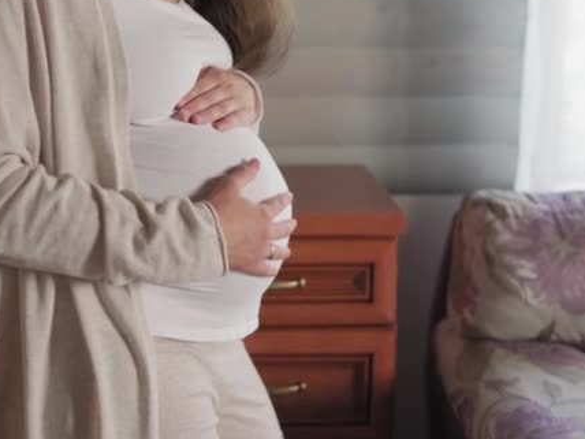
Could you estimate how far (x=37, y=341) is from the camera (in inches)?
34.9

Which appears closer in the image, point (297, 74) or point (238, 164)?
point (238, 164)

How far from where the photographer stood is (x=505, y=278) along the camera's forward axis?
1534 millimetres

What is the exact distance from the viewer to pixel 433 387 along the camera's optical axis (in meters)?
1.64

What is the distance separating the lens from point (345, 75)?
1.81m

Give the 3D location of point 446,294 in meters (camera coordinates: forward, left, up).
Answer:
(1.69, -0.28, -0.14)

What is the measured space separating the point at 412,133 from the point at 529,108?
231 millimetres

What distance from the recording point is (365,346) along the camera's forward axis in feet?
4.86

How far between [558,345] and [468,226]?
9.8 inches

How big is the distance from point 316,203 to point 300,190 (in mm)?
95

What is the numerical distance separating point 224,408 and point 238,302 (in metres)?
0.12

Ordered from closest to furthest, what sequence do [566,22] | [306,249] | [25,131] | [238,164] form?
[25,131]
[238,164]
[306,249]
[566,22]

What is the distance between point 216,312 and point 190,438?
0.14 metres

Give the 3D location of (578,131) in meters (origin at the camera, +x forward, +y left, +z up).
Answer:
(1.81, -0.56, 0.17)

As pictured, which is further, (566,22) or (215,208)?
(566,22)

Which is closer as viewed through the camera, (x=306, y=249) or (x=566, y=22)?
(x=306, y=249)

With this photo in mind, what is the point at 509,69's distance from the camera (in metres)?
1.82

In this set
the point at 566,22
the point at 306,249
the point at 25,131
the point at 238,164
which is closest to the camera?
the point at 25,131

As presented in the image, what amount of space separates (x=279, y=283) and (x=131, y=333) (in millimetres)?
556

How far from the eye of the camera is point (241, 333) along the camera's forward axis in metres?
1.06

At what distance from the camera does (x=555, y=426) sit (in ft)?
4.02

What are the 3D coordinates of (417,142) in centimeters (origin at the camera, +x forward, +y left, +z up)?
(185, -25, 15)

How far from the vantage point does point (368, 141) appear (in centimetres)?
185
